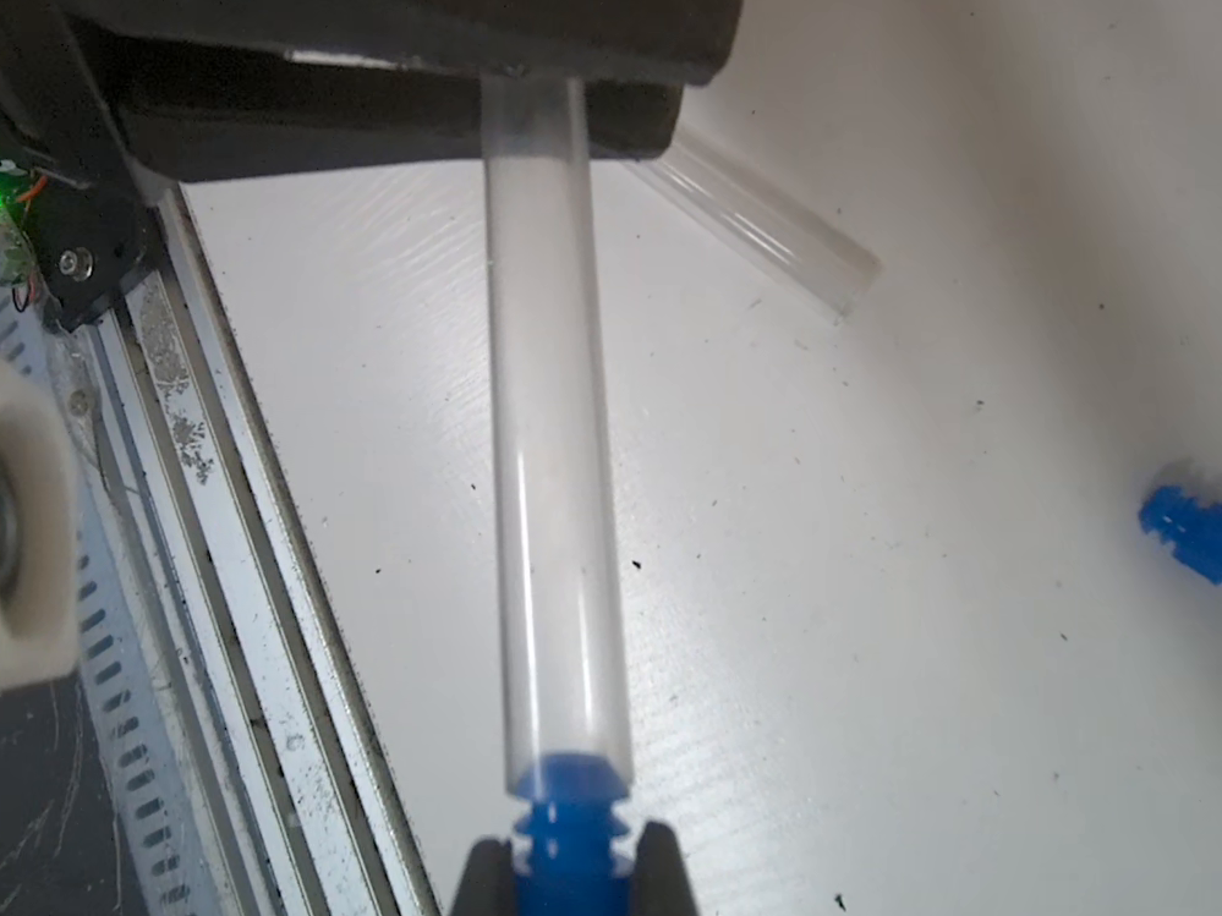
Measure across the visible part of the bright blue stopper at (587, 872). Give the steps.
Actual size ≈ 1.2 cm
Edges: (516, 874), (630, 872)
Size in pixels = sqrt((630 - 516)^2 + (874 - 872)^2) = 114 px
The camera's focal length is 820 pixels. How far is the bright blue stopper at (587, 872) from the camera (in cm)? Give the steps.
Depth = focal length * actual size / size in pixels = 820 * 1.2 / 114 = 8.6 cm
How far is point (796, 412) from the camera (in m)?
0.237
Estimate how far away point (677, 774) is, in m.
0.250
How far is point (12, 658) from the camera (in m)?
0.077
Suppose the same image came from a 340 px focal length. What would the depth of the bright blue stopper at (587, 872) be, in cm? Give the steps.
Depth = focal length * actual size / size in pixels = 340 * 1.2 / 114 = 3.6 cm
